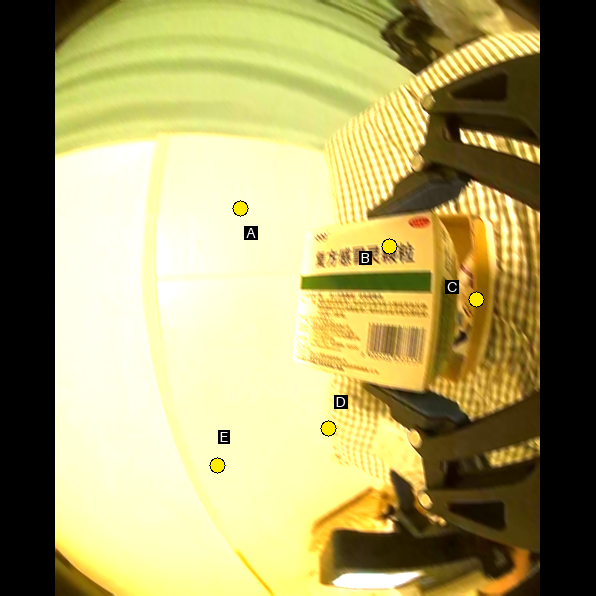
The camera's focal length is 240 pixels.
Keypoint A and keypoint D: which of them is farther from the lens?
keypoint D
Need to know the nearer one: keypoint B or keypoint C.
keypoint B
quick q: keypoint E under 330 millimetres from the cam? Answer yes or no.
no
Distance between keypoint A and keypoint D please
approximately 595 millimetres
